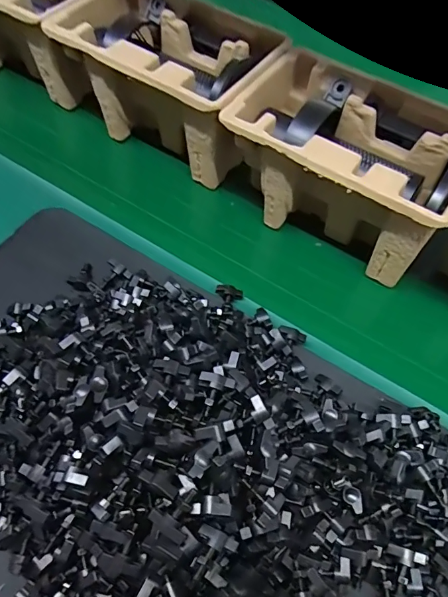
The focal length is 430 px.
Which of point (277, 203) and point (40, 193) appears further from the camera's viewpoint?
point (40, 193)

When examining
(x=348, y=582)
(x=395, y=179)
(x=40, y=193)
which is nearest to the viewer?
(x=348, y=582)

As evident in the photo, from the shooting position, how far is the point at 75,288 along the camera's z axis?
0.43 meters

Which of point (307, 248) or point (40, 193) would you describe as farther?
point (40, 193)

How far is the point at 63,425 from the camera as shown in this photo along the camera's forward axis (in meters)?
0.29

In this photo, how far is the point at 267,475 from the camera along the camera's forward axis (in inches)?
10.60

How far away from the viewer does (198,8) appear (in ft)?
1.75

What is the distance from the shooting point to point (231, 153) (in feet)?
1.69

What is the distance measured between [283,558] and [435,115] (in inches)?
16.56

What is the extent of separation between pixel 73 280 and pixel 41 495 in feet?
0.68

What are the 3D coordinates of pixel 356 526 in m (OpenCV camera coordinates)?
(0.096, 0.166, 0.286)

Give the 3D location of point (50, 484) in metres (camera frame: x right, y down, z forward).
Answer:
(-0.120, 0.128, 0.279)

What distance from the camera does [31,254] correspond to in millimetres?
448

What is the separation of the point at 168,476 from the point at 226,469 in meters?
0.04

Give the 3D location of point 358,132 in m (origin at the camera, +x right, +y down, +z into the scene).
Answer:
(0.131, -0.155, 0.454)

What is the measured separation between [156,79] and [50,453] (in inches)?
14.24

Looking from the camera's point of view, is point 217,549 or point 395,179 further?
point 395,179

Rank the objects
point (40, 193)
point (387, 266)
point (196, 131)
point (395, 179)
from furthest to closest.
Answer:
point (40, 193), point (196, 131), point (387, 266), point (395, 179)

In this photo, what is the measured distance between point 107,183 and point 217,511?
51.0cm

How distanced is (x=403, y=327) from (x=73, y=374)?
34.8cm

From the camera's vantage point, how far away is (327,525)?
0.921ft

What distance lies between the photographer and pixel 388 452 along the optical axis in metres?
0.30

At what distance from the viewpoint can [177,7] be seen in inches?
21.08
